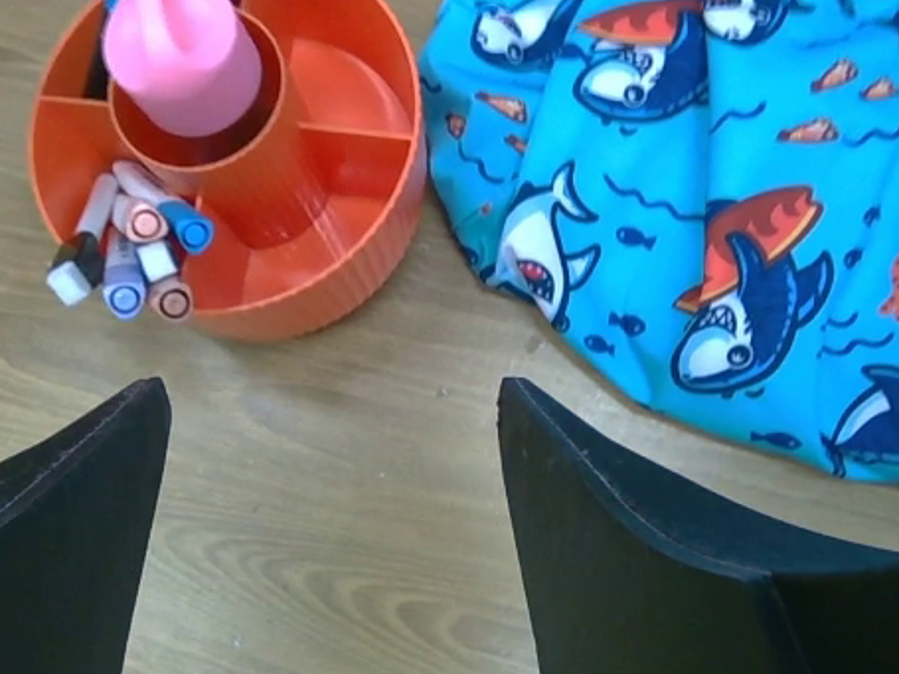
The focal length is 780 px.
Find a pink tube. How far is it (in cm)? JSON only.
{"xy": [178, 48], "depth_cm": 22.3}
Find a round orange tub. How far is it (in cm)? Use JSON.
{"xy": [313, 190], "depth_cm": 31.9}
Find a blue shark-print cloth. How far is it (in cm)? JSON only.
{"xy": [708, 93], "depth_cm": 32.4}
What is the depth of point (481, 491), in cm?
33.6
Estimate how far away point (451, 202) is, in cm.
34.2
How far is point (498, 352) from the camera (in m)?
0.347
